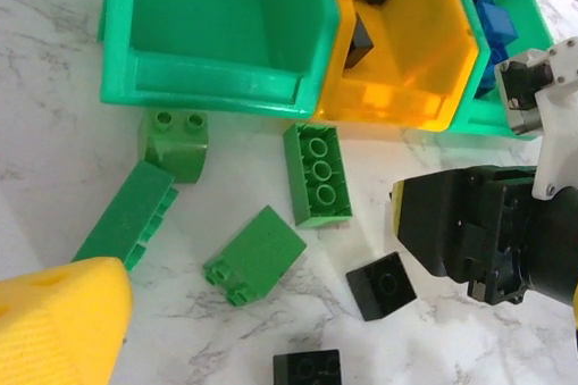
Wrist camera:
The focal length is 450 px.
- Suppose the green lego at pixel (250, 266) was accidentally set down in the long green brick at pixel (131, 218)'s spot. To return it, should it go left or right in this view?
- Right.
- After flipping this image so left swaps with right, is the long green brick at pixel (131, 218) on the left or right?
- Right.
